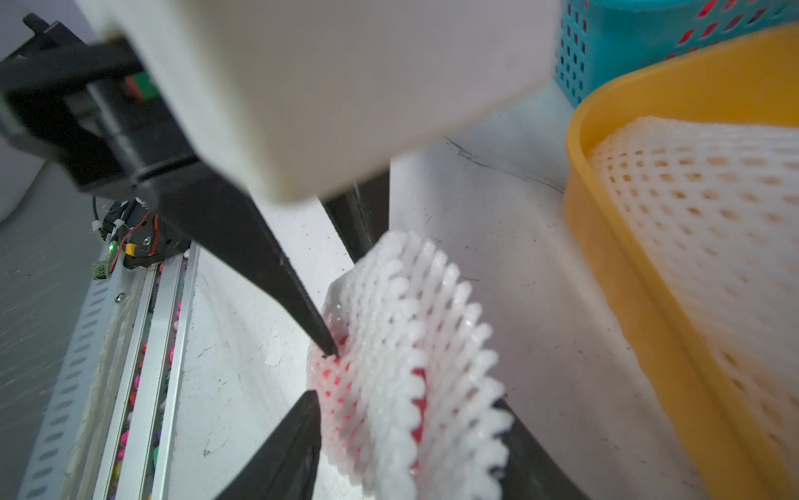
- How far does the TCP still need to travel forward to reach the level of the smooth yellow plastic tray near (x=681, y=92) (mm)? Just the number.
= 118
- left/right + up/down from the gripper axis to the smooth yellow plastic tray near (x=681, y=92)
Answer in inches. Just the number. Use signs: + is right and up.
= [6.4, 3.5]
